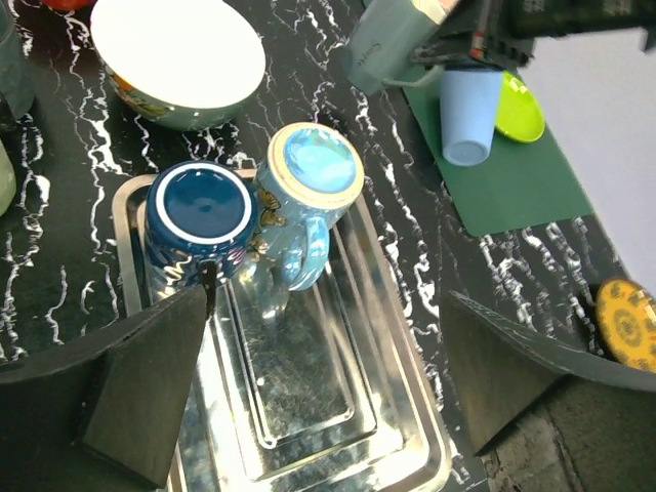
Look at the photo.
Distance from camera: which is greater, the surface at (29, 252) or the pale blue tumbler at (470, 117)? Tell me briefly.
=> That would be the pale blue tumbler at (470, 117).
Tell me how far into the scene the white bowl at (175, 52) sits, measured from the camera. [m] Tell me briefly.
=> 0.372 metres from the camera.
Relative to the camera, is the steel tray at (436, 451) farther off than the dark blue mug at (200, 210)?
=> yes
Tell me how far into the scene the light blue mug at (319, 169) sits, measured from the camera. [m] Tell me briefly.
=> 0.320 metres from the camera.
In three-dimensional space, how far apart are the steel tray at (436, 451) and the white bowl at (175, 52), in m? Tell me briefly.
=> Estimated: 0.453 metres.
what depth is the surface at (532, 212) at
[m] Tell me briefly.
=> 0.592 metres.
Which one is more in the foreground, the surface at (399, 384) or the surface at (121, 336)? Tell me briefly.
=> The surface at (121, 336) is the nearer one.
